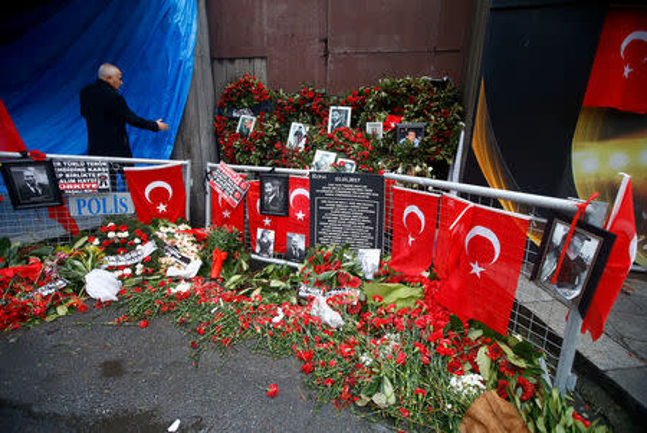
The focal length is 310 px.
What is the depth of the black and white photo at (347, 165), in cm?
472.3
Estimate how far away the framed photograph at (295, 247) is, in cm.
349.4
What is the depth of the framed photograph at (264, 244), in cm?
363.5
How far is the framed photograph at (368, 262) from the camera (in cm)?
302.5
